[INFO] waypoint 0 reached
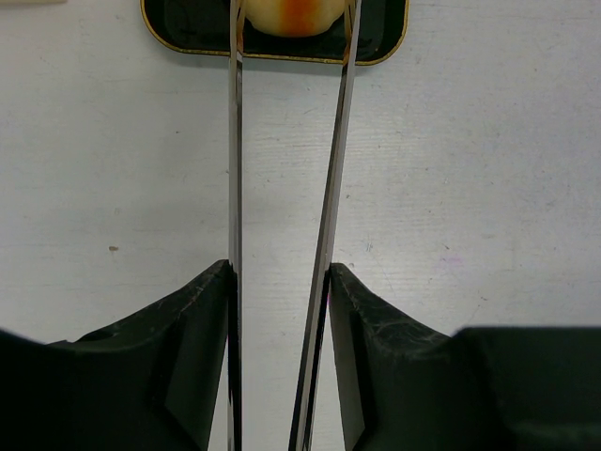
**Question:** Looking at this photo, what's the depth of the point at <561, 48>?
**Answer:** 11 inches

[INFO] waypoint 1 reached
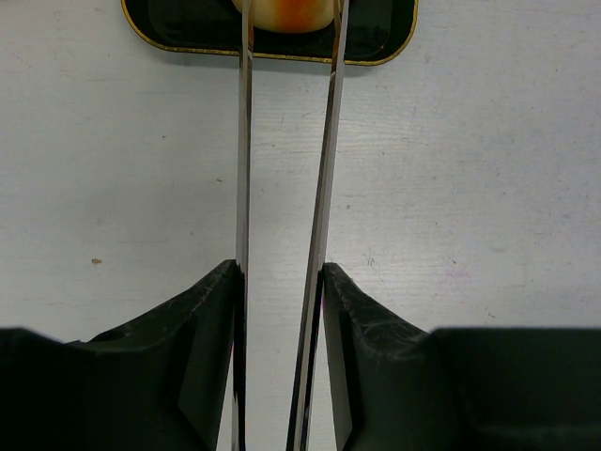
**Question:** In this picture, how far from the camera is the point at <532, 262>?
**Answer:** 11 inches

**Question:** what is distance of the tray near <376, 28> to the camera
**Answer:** 10 inches

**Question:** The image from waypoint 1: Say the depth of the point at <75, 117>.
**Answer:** 10 inches

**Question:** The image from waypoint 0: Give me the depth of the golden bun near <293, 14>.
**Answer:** 9 inches

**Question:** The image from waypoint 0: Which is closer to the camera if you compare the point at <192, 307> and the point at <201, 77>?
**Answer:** the point at <192, 307>

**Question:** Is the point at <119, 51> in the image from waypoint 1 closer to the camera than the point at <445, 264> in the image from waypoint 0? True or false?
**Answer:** true

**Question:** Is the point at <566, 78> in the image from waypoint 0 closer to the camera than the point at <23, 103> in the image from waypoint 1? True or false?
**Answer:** false

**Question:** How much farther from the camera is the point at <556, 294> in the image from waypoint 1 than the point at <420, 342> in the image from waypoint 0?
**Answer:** 9 inches

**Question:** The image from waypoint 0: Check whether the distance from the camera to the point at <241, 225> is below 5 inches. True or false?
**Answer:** false

